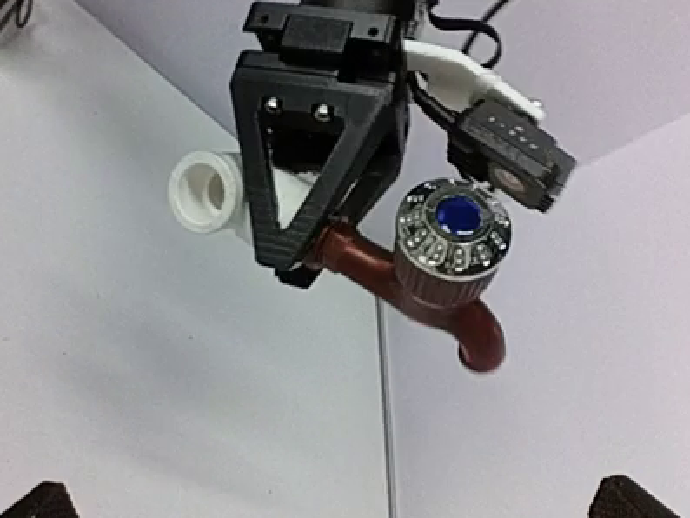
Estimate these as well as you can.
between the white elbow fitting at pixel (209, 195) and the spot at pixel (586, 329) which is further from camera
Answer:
spot at pixel (586, 329)
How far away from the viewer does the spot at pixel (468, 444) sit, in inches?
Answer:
32.6
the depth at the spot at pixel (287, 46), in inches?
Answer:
8.4
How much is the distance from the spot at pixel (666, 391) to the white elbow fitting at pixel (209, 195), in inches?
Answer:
27.2
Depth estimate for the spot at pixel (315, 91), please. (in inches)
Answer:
8.4
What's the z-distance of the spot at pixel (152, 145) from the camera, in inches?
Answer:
26.9
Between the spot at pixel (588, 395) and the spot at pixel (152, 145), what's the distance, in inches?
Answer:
25.6
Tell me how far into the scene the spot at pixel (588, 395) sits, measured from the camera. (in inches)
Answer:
29.8
